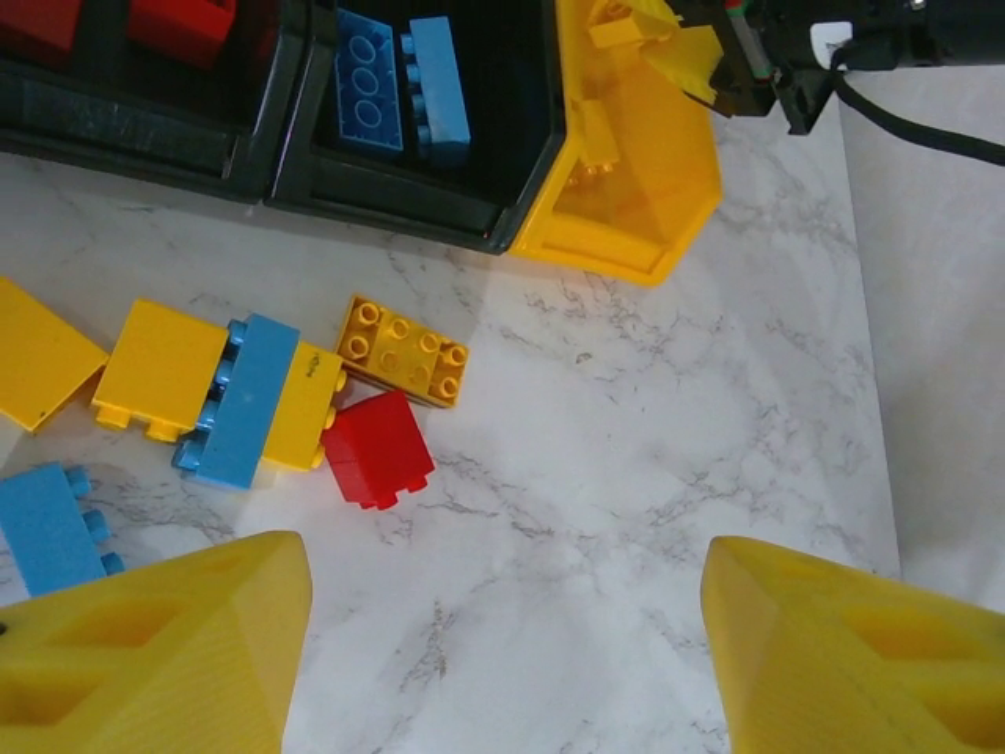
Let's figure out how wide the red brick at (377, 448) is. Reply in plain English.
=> The physical width of the red brick at (377, 448) comes out to 41 mm.
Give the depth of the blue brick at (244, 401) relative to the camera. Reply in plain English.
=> Relative to the camera, the blue brick at (244, 401) sits at a depth of 223 mm.
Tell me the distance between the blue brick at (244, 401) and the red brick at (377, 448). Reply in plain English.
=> Taking depth into account, the blue brick at (244, 401) and the red brick at (377, 448) are 55 mm apart.
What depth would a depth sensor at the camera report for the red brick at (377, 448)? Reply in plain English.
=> The camera is separated from the red brick at (377, 448) by 251 mm.
